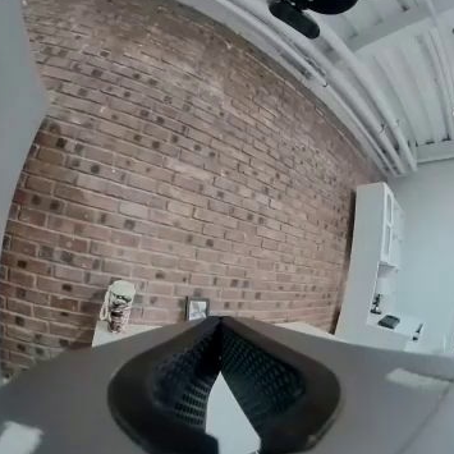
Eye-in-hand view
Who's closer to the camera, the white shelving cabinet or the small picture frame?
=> The small picture frame
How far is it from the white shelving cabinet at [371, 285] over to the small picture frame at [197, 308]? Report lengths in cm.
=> 129.8 cm
